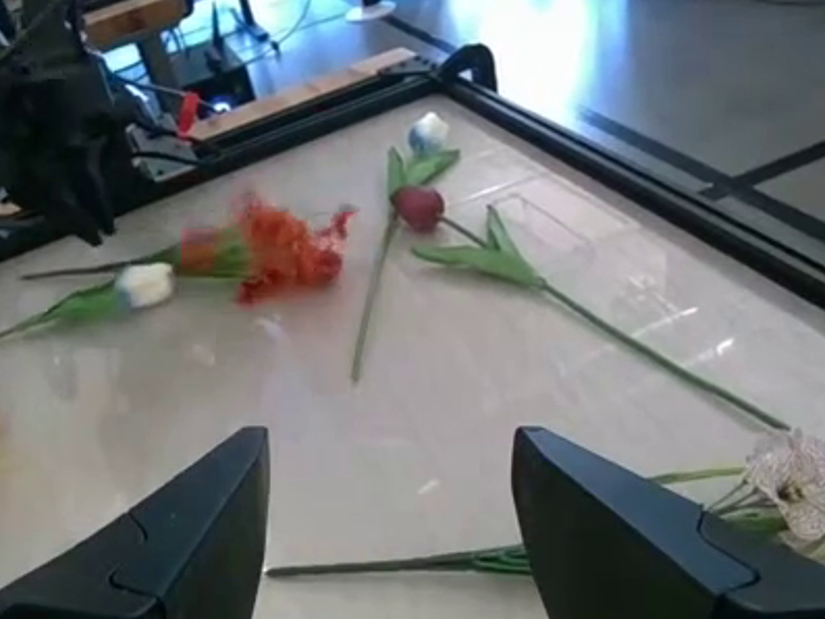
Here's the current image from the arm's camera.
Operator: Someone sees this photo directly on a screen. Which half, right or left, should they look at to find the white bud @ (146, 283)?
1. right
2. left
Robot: 2. left
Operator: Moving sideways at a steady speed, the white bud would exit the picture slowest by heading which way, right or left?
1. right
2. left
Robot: 1. right
